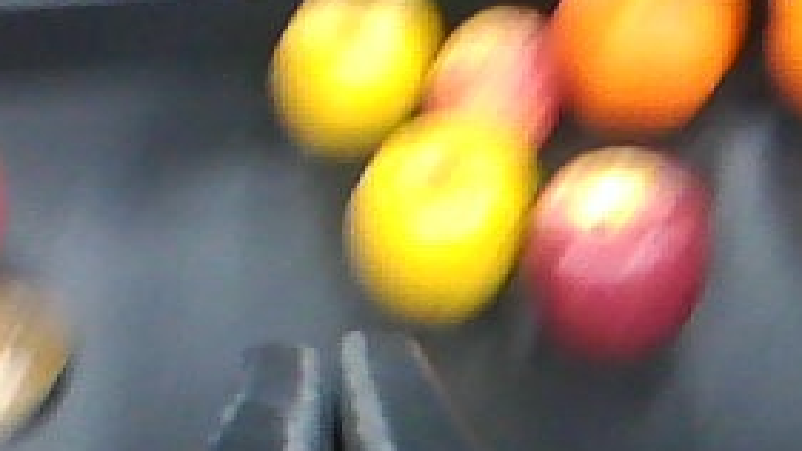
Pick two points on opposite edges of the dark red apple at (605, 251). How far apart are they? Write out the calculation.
Physical span ≈ 7.5 cm
Opposite edges: (530, 237), (707, 270)
Apparent span = √((707 - 530)² + (270 - 237)²) = 180 px
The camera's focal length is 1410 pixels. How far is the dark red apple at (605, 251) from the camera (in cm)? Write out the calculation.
Distance = focal length × physical span / apparent span = 1410 × 7.5 / 180 = 58.8 cm
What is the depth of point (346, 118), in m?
0.723
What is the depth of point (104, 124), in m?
0.793
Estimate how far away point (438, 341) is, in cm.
64.0
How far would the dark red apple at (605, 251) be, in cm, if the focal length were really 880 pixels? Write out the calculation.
Distance = focal length × physical span / apparent span = 880 × 7.5 / 180 = 36.7 cm
